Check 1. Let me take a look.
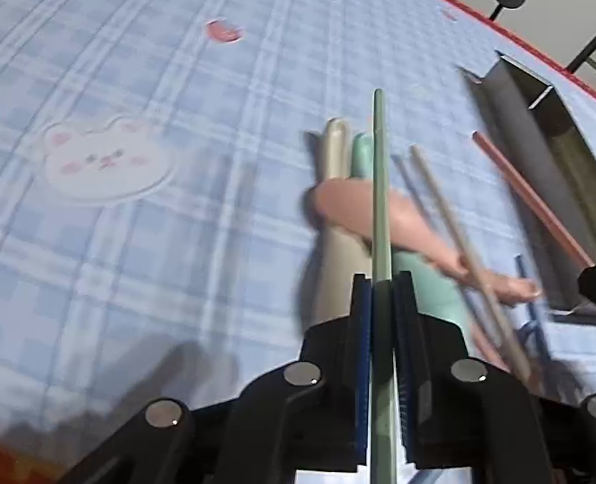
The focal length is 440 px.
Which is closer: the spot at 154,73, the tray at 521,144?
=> The spot at 154,73
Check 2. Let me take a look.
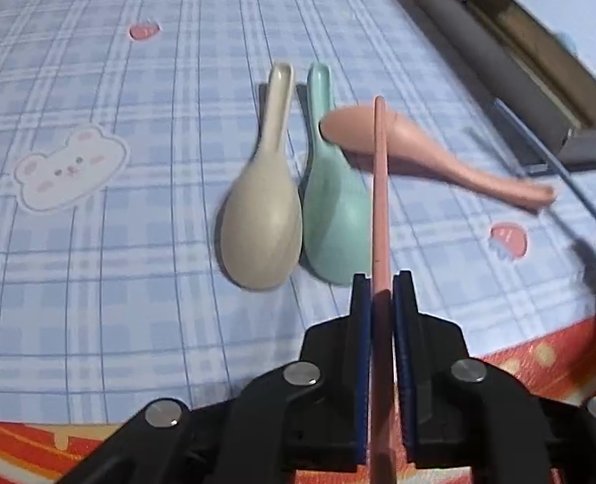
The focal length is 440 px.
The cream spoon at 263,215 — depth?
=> 0.193 meters
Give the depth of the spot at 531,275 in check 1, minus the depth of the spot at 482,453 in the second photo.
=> 0.207 meters
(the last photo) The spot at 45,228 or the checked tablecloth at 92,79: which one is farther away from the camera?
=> The checked tablecloth at 92,79
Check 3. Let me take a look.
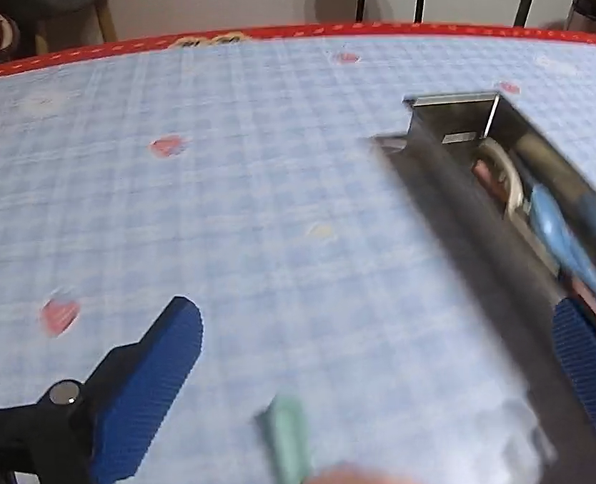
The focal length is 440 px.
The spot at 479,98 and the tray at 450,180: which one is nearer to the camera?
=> The tray at 450,180
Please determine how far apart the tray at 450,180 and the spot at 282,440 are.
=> 0.196 meters
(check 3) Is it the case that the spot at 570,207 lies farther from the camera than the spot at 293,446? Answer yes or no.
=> Yes
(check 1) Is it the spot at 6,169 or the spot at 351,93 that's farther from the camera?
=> The spot at 351,93
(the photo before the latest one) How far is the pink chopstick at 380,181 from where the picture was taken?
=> 0.153 meters
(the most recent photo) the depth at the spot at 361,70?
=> 0.425 meters
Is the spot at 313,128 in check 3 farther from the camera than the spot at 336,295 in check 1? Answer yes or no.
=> Yes
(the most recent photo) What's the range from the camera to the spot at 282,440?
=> 0.194 meters
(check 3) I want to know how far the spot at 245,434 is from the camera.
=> 0.196 meters
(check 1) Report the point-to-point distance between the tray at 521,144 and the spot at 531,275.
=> 0.135 meters
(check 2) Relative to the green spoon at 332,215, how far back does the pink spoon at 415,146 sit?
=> 0.035 meters
